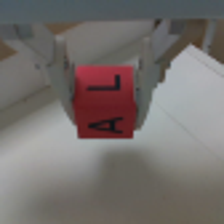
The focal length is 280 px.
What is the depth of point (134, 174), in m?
0.23
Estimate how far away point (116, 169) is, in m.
0.23
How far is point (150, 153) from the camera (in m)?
0.24
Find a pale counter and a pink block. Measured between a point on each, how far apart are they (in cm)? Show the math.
Pale counter: at (113, 180), depth ≈ 22.4 cm
Pink block: at (105, 102), depth ≈ 17.0 cm
Gap across the image ≈ 6.0 cm
Depth gap = 22.4 - 17.0 = 5.4 cm
Distance = √(gap across the image² + depth gap²) = √(6.0² + 5.4²) = 8.1 cm
